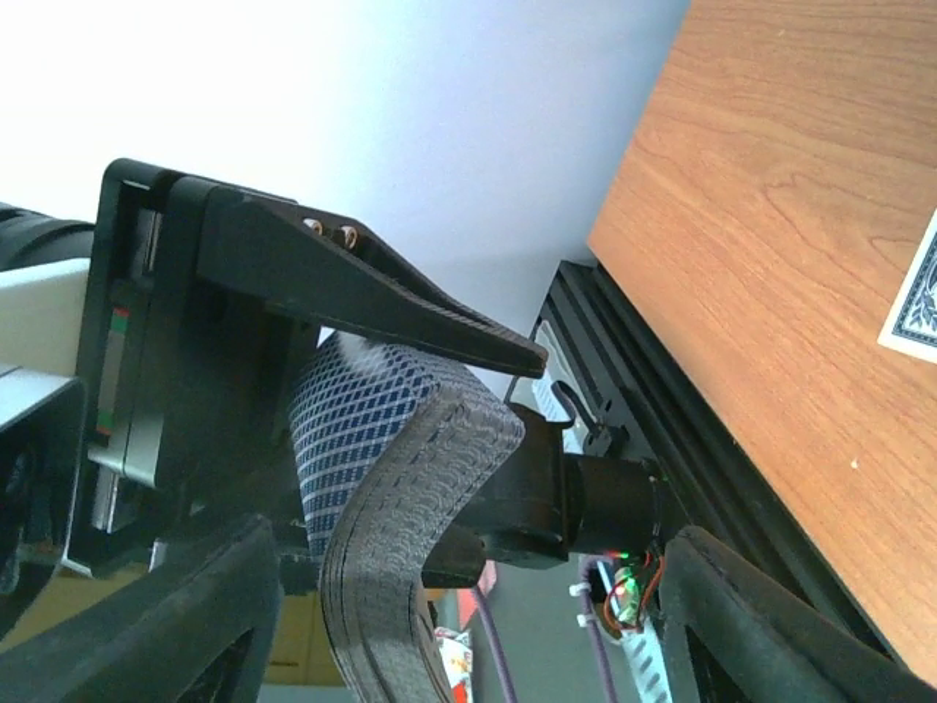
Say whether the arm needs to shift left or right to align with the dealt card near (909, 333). Right.
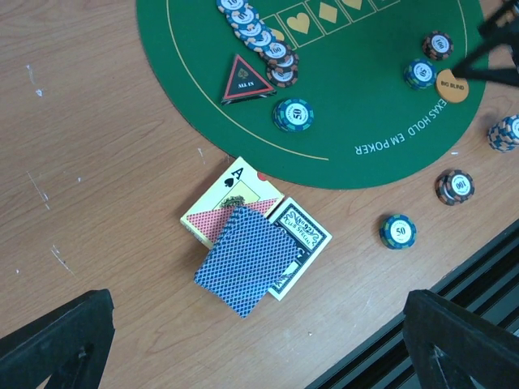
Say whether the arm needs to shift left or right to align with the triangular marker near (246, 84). Left.
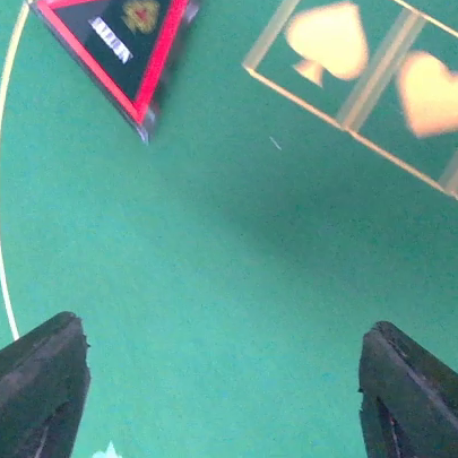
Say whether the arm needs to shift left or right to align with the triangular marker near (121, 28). Left.
